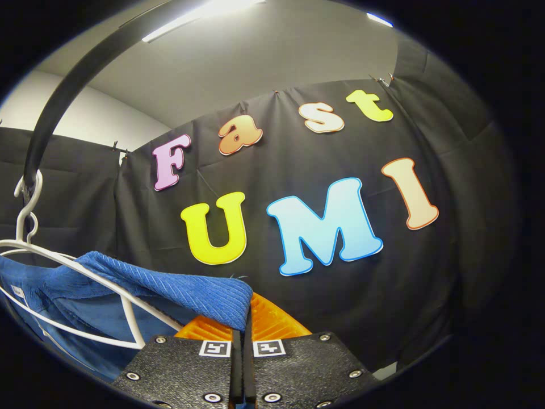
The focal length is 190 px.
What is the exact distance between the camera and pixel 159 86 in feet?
6.475

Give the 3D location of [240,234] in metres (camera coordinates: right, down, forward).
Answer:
(-0.119, 0.130, 0.668)

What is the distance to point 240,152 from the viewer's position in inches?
31.16

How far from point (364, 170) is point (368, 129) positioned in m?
0.240

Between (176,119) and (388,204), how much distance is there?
391.2 cm

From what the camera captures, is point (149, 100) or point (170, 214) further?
point (149, 100)

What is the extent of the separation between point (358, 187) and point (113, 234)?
142.1 centimetres

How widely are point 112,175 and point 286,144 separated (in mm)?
1350

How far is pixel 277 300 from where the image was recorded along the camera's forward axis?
1.787 ft

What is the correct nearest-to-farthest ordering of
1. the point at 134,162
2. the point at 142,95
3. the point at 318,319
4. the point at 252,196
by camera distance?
the point at 318,319
the point at 252,196
the point at 134,162
the point at 142,95

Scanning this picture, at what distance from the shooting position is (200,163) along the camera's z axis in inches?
32.95

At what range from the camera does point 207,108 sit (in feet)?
9.425

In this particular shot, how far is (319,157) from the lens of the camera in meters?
0.664

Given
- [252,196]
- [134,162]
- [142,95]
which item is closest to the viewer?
[252,196]

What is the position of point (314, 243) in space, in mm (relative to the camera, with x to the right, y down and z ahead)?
(140, 144, 573)

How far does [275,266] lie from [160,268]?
58.6cm

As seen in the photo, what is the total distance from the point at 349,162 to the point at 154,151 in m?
1.079

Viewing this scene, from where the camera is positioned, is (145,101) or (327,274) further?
(145,101)

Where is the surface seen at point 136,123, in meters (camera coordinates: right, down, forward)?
(-2.346, -1.713, 2.270)

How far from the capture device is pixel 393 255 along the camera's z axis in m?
0.493

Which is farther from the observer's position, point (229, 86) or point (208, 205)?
point (229, 86)

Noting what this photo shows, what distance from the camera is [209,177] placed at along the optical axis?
0.800 metres

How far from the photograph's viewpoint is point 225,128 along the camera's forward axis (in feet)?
2.731
